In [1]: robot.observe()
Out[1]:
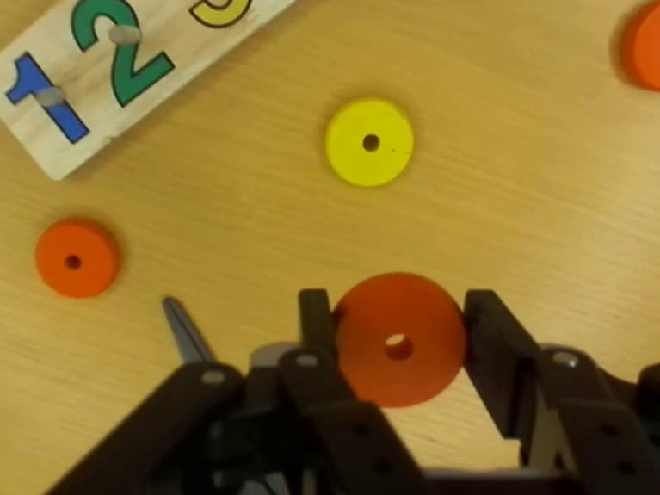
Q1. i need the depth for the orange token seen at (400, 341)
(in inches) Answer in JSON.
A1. {"value_in": 6.7}

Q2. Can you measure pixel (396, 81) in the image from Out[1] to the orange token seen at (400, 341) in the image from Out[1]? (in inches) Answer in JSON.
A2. {"value_in": 5.3}

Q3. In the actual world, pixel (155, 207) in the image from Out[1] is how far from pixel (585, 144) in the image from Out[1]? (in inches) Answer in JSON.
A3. {"value_in": 7.4}

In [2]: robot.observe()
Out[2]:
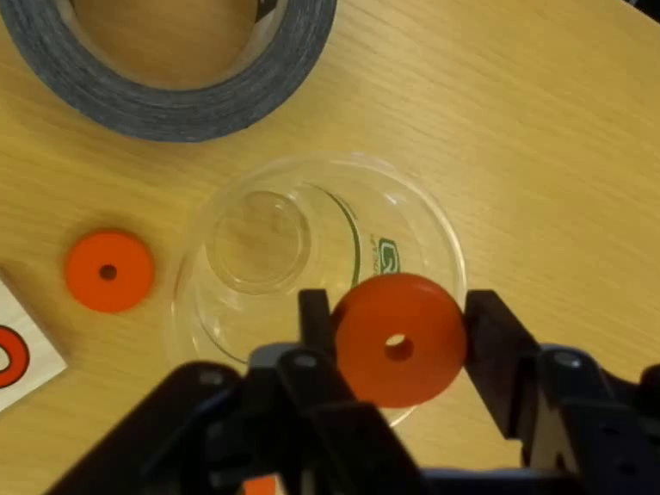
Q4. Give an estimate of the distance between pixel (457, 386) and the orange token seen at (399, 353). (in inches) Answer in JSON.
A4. {"value_in": 7.1}

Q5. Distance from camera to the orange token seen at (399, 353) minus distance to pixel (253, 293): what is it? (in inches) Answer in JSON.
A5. {"value_in": -5.0}

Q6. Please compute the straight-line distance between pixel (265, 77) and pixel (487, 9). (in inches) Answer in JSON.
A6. {"value_in": 5.1}

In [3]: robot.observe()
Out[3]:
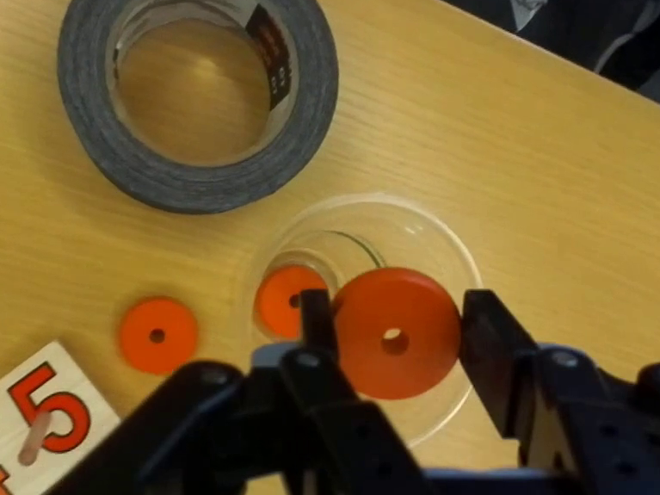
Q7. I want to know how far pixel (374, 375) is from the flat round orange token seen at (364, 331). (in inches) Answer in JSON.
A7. {"value_in": 0.5}

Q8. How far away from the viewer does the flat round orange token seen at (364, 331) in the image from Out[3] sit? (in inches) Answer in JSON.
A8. {"value_in": 6.6}

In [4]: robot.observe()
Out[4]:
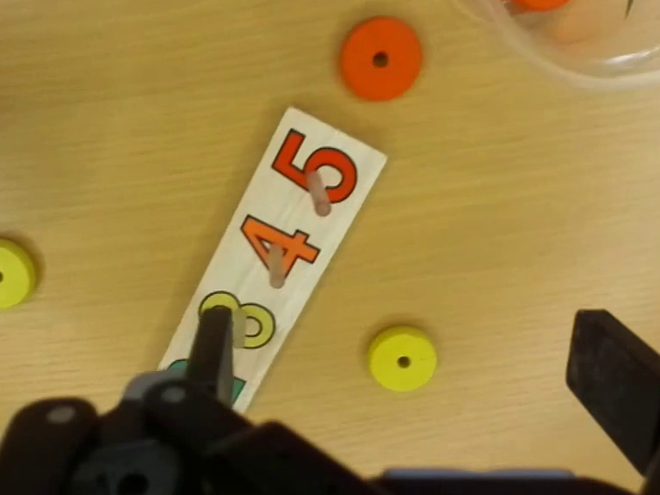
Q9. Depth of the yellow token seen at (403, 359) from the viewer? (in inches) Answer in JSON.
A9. {"value_in": 13.7}

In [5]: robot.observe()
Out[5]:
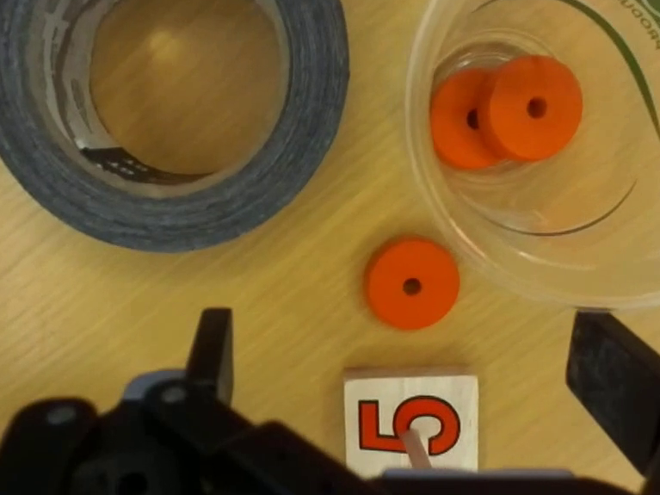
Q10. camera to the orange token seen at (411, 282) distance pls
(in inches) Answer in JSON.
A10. {"value_in": 10.0}

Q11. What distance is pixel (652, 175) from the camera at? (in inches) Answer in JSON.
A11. {"value_in": 10.0}

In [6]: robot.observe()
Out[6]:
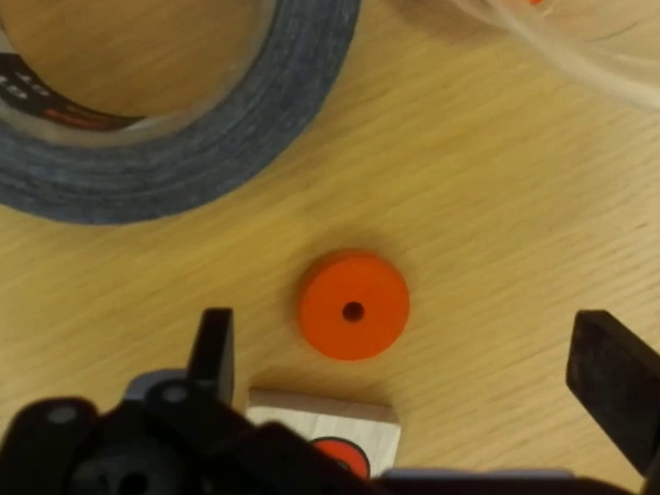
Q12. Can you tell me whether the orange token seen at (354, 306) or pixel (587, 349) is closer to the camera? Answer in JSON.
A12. {"value": "pixel (587, 349)"}

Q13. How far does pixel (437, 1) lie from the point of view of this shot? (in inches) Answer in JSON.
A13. {"value_in": 7.5}

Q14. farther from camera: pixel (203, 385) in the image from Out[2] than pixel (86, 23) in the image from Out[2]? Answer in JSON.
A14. {"value": false}

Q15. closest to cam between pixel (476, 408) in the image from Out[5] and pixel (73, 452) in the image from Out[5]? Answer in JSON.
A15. {"value": "pixel (73, 452) in the image from Out[5]"}

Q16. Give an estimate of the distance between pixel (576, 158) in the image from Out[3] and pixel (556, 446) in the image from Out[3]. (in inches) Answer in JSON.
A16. {"value_in": 12.0}

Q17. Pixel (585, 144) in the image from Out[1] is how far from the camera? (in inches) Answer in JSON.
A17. {"value_in": 10.9}

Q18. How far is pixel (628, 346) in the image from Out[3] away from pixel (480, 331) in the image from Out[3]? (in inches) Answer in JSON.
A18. {"value_in": 10.7}

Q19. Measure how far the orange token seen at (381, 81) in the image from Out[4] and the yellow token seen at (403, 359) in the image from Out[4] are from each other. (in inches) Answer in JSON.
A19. {"value_in": 5.9}

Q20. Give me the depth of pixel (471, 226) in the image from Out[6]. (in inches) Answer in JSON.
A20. {"value_in": 8.4}

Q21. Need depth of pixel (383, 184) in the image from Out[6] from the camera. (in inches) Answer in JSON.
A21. {"value_in": 8.1}

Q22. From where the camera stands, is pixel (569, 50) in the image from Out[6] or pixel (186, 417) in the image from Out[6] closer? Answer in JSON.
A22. {"value": "pixel (186, 417) in the image from Out[6]"}

